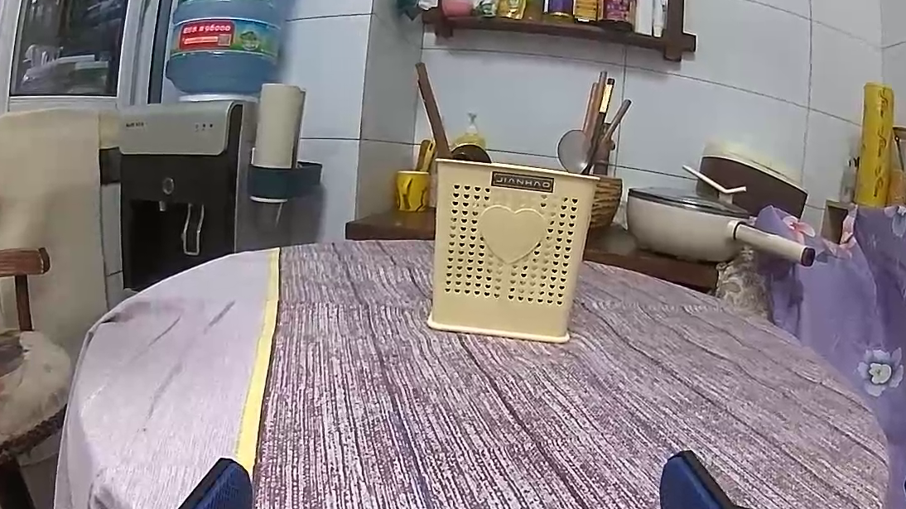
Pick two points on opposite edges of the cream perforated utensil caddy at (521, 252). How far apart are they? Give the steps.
Physical span ≈ 13.1 cm
Endpoints: (435, 242), (581, 259)
Span in pixels = √((581 - 435)² + (259 - 242)²) = 147 px
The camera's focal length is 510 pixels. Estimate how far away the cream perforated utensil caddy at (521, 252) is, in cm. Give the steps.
Depth = focal length × physical span / span in pixels = 510 × 13.1 / 147 = 45.4 cm
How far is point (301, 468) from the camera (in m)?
0.248
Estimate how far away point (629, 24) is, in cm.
113.3
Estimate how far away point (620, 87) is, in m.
1.286
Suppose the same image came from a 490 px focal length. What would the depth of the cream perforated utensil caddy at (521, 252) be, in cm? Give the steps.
Depth = focal length × physical span / span in pixels = 490 × 13.1 / 147 = 43.7 cm
